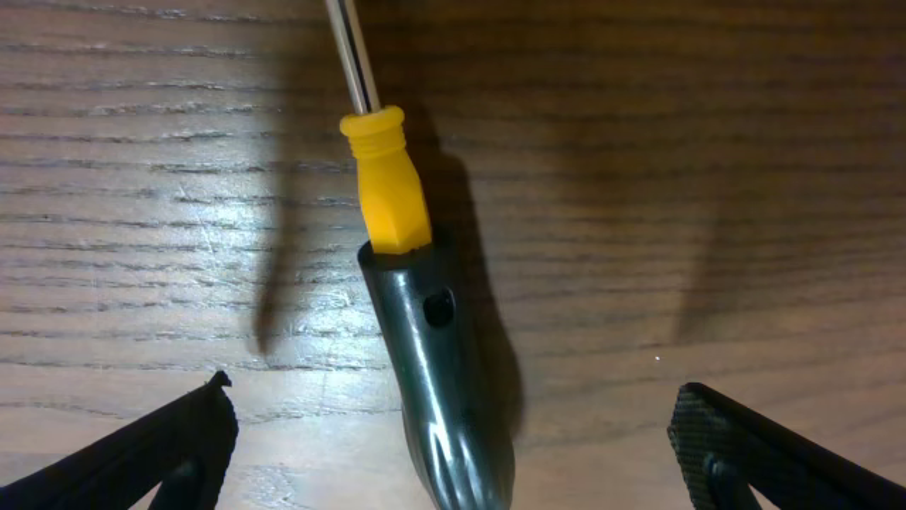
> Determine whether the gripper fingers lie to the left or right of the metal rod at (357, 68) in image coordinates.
right
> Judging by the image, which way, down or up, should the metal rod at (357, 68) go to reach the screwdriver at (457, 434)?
down
